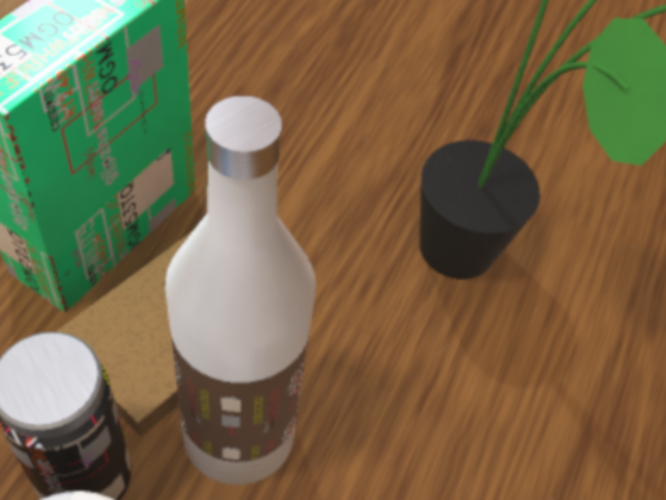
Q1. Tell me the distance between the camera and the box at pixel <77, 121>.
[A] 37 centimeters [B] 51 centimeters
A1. B

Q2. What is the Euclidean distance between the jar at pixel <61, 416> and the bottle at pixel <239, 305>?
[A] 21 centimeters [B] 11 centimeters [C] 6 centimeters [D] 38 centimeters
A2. B

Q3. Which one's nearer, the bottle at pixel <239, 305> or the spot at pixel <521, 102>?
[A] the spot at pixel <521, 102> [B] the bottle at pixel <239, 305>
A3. B

